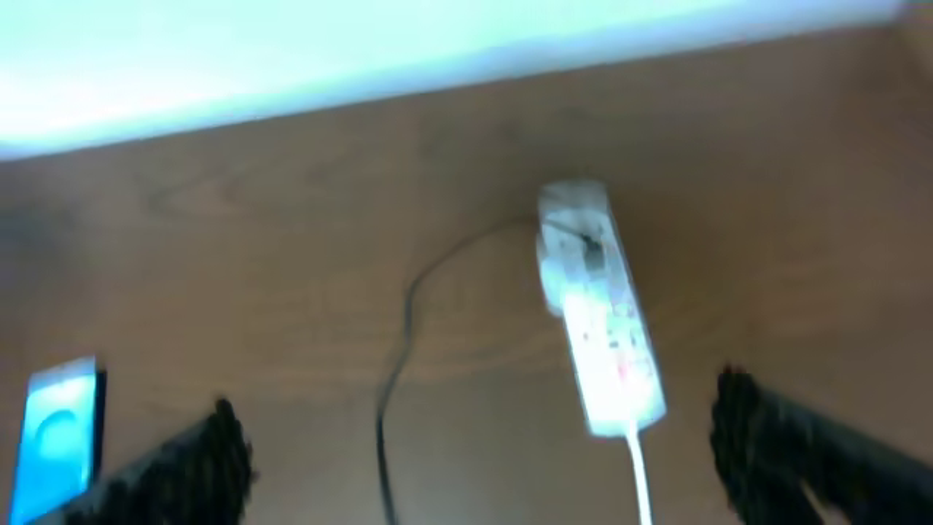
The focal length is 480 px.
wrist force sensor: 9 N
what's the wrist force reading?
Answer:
The wrist force sensor reads 9 N.
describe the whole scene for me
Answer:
A white power strip lies on a brown wood-look surface with a black cord plugged in near its far end and a white cord leaving the near end. A device with a lit blue screen is at the lower left, and dark gripper fingers come in from both lower sides. The top of the image is a bright, washed-out band, and the whole shot is blurry.
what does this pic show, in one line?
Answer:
A blurry wrist-camera view of a white power strip with a black cord plugged into it, between two dark gripper fingers.
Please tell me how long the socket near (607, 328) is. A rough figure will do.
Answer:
approximately 10 inches
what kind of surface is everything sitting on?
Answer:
It's a brown surface that looks like wood.
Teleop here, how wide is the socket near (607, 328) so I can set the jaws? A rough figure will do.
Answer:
approximately 3 inches
